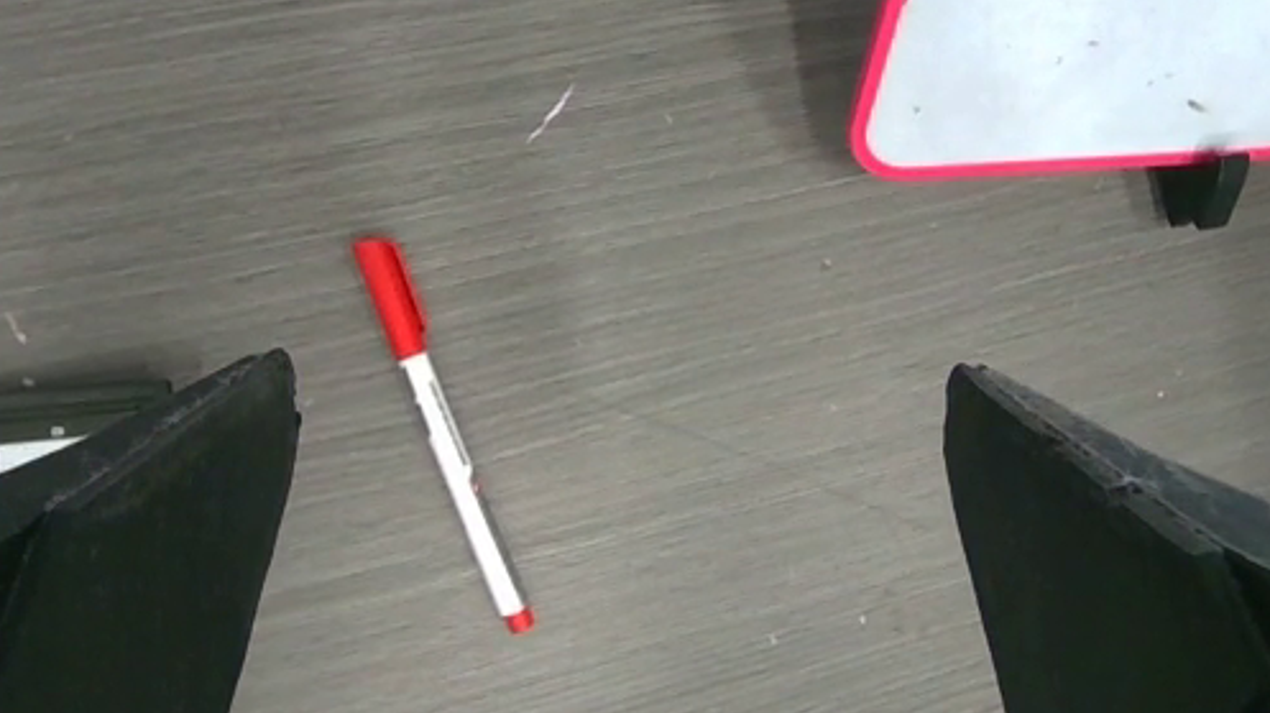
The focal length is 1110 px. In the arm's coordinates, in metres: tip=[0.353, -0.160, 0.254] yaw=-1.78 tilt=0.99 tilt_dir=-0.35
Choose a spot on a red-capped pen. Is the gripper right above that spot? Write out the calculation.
Red-capped pen: pixel (440, 428)
Going straight down, the gripper lands at: (480, 367)
Gap right in the picture ~ -0.013 m
Gap up in the picture ~ -0.020 m
Picture right, in the arm's axes = (cos(yaw), sin(yaw)) = (cos(-1.78), sin(-1.78)) = (-0.208, -0.978)
Picture up, in the arm's axes = (-sin(yaw), cos(yaw)) = (0.978, -0.208)
Move = gap right * picture right + gap up * picture up = -0.013 * (-0.208, -0.978) + (-0.020) * (0.978, -0.208) = (-0.017, 0.017) m
Target = tip + move = (0.353, -0.160) + (-0.017, 0.017) = (0.336, -0.143) m
Length of the move = sqrt((-0.017)**2 + 0.017**2) = 0.024 m
Lined up (within 0.02 m)? 0.024 >= 0.02, so no
